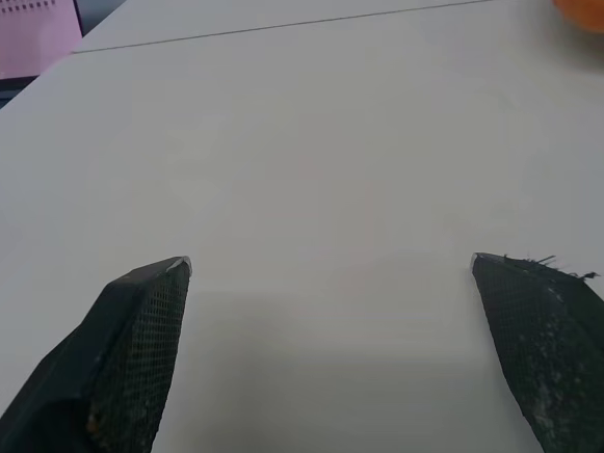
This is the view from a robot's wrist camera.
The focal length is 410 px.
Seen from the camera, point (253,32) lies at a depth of 28.3 cm.
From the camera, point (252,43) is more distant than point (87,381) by 21.5 cm.
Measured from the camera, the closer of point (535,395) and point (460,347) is point (535,395).
